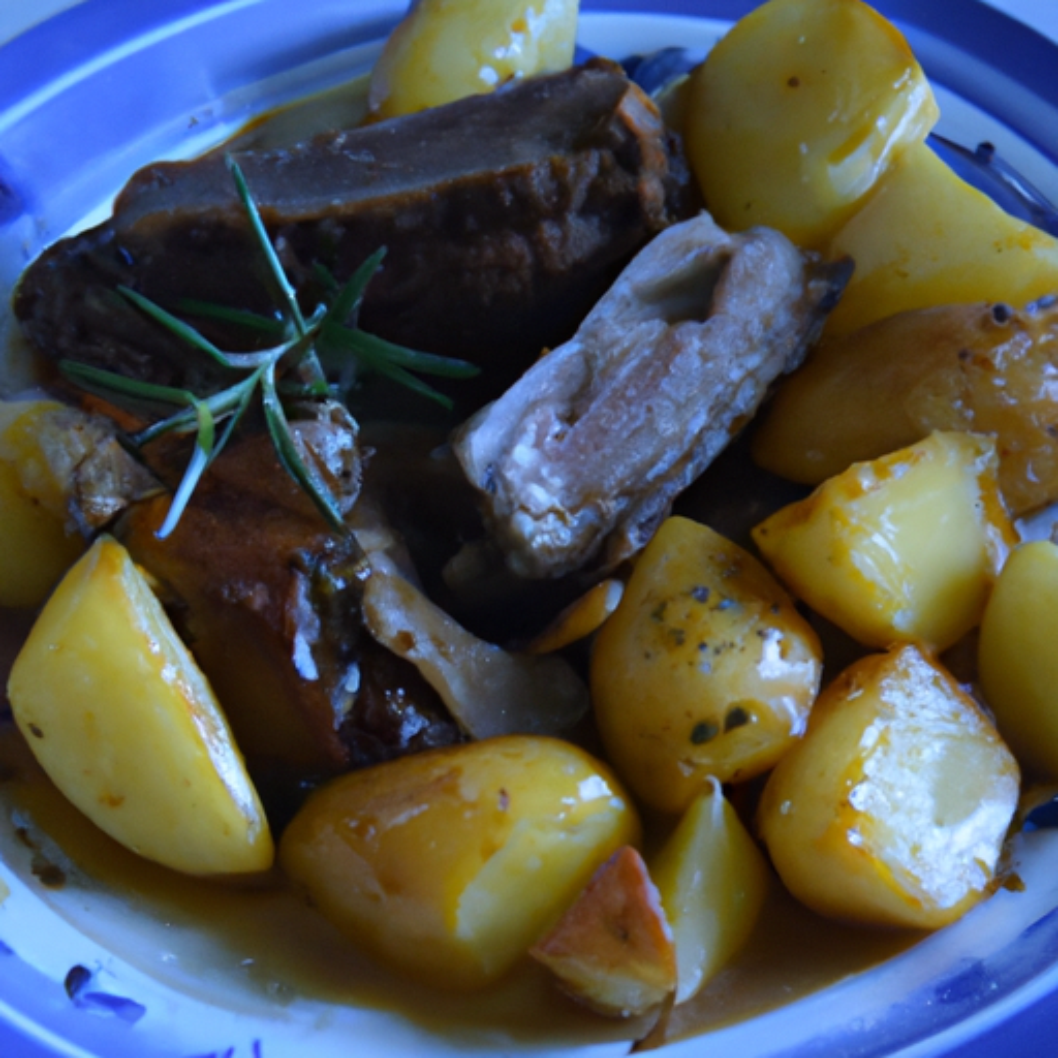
### Depth of the surface at (815,294) from the viewer? [mm]
345 millimeters

### what is distance between the rosemary sprig near (267,370) and the braised meat chunk near (399,191)
[mm]
50 millimeters

### Can you tell me which is farther away, the braised meat chunk near (399,191) or the golden potato piece near (457,852)?
the braised meat chunk

### From the camera, how far is the surface at (947,437)? [mm]
322 millimeters

### Find the distance between the rosemary sprig and the camera. [mm]
313 millimeters

### Compute the norm of the vector from the meat with fat marbling near (641,395) to the golden potato piece near (457,852). [mm]
98 millimeters

### Range to the meat with fat marbling near (641,395)? [mm]
330 millimeters

### Need depth of the surface at (680,581) from the camera. [mm]
310 millimeters

